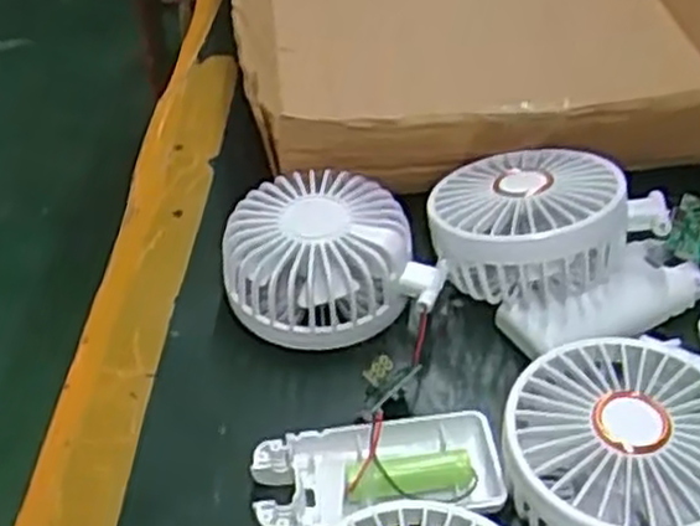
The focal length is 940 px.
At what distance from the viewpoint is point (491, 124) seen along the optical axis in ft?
1.470

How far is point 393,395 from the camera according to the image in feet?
1.277

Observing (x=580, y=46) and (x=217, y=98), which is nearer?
(x=217, y=98)

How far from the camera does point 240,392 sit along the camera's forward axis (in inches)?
16.36

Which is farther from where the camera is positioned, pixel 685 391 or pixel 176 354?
pixel 176 354

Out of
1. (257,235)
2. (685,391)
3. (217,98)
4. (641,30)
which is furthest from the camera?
(641,30)

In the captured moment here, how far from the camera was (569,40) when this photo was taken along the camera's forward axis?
1247 millimetres

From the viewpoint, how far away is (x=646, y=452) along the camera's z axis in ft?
1.090

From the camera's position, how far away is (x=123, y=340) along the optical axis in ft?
1.437

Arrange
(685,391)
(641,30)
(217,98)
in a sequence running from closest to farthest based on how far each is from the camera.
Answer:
(685,391) → (217,98) → (641,30)

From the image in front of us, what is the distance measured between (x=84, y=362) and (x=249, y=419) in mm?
90

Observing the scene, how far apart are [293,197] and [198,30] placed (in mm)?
242

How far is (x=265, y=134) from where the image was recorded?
0.462 metres

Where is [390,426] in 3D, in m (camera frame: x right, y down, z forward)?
(0.017, 0.066, 0.383)

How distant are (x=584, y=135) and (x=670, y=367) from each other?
142 mm

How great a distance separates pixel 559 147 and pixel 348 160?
0.104 meters

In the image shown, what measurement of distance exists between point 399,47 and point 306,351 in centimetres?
89.0

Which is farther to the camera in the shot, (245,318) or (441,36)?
(441,36)

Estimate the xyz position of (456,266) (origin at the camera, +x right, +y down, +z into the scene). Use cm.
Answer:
(4.8, 0.1, 42.4)

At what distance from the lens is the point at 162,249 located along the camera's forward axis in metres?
0.483

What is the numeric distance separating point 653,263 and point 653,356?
8.6 cm

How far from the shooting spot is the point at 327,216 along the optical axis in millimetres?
425

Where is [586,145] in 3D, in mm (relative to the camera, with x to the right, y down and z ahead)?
(117, -58, 468)
